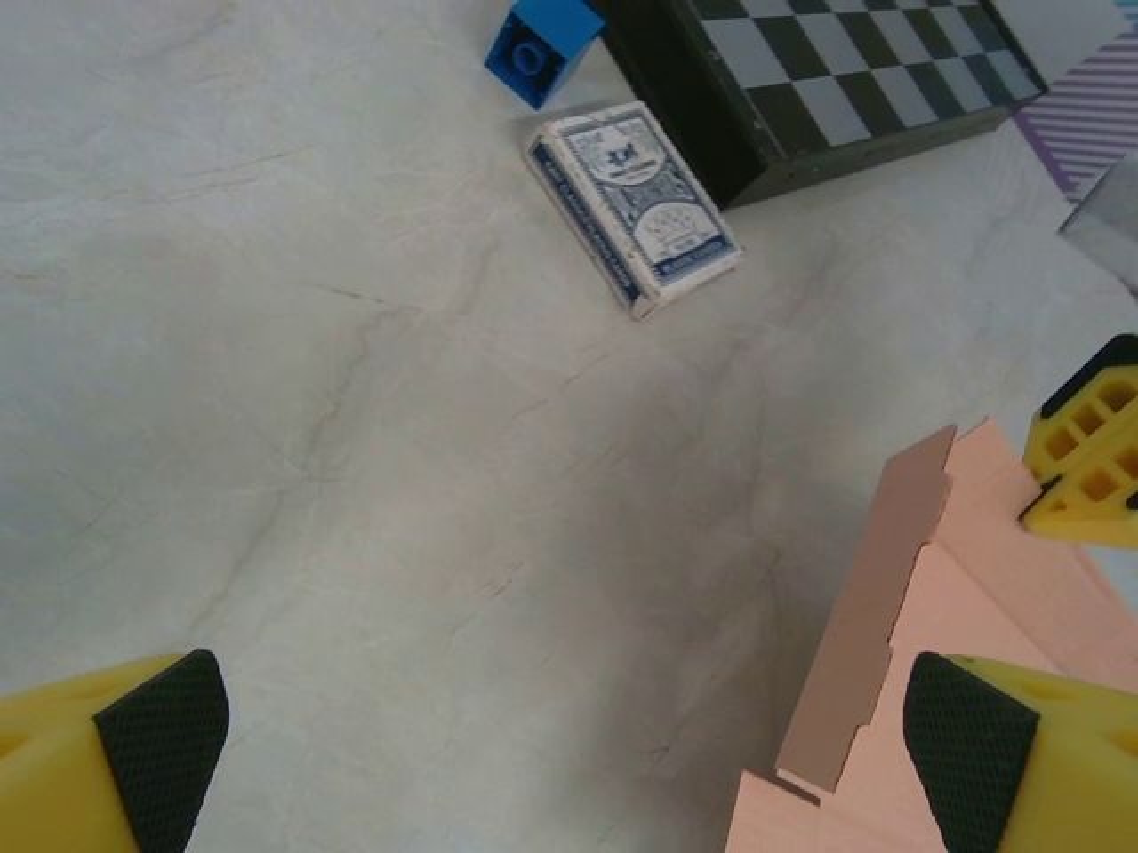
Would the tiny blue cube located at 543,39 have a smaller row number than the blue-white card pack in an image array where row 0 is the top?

Yes.

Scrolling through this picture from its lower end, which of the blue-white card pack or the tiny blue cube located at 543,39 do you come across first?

The blue-white card pack.

